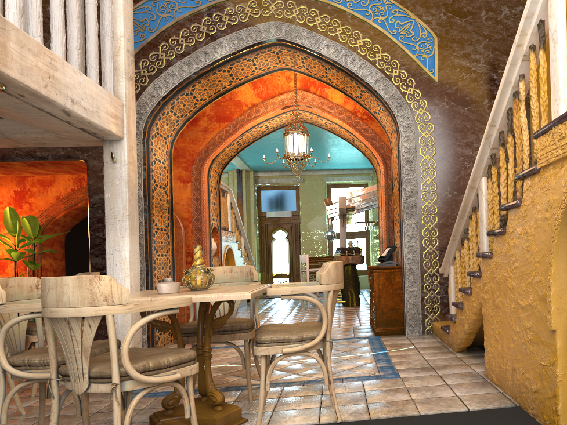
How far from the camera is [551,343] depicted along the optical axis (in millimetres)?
2823

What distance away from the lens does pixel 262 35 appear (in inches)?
297

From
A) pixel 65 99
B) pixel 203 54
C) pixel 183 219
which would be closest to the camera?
pixel 65 99

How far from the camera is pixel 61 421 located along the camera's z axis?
14.2ft

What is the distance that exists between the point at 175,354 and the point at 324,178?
1552 centimetres

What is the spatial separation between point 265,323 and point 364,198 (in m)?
4.72

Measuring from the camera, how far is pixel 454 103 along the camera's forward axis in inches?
285

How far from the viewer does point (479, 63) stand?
726cm

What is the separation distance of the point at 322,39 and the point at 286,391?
200 inches

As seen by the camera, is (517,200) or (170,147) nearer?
(517,200)

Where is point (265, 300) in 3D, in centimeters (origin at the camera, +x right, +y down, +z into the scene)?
(-49, 269, 1546)

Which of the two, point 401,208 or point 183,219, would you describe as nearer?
point 401,208

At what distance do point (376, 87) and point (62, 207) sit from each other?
6.93m

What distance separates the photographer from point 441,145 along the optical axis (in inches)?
284

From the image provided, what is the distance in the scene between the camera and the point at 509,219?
11.8 feet

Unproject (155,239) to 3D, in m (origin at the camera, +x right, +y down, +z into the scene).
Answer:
(-1.80, 0.42, 7.86)

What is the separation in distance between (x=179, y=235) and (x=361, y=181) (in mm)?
9064

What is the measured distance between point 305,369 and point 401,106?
13.2 feet

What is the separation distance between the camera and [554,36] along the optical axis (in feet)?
9.57

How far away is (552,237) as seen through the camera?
2.76 m

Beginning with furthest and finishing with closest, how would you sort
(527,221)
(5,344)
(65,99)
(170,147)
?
(170,147) > (5,344) > (65,99) > (527,221)

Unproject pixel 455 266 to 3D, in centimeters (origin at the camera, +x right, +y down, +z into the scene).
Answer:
(209, 65, 575)

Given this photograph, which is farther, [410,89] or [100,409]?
[410,89]
